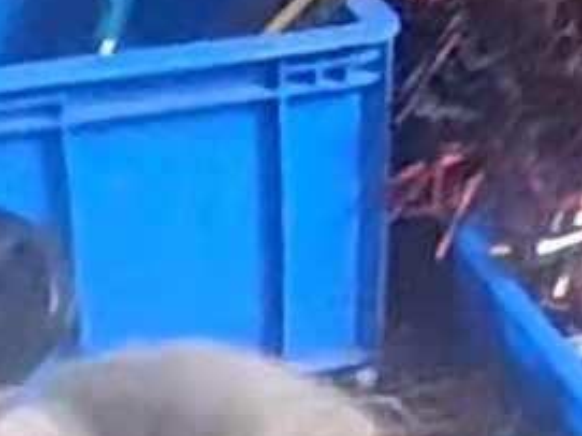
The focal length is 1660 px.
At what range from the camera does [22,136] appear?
0.689m

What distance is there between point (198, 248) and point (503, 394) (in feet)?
0.531

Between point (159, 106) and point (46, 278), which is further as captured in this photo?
point (159, 106)

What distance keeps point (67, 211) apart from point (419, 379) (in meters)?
0.219

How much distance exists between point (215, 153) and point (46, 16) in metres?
0.278

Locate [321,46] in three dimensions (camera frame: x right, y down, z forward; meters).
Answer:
(0.013, -0.072, 0.705)

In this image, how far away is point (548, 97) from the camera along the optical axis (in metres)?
0.723

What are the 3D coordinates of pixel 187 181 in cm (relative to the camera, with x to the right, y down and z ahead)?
(-4.3, -1.5, 71.7)

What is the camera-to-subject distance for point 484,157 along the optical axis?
2.456ft

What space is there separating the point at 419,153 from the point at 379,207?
4.0cm

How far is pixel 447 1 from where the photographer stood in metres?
0.743

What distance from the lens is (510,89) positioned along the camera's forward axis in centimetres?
72.5

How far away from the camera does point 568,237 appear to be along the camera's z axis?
71.7 cm

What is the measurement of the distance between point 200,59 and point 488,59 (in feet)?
0.430

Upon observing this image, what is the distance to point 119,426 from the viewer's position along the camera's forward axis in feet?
0.880

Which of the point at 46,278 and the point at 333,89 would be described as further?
the point at 333,89

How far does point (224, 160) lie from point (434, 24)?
0.112m

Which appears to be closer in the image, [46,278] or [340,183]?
[46,278]

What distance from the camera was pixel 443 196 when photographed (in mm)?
741

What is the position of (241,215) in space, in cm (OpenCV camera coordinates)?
(-2.1, -0.1, 73.2)

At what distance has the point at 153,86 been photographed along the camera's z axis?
69.6 centimetres
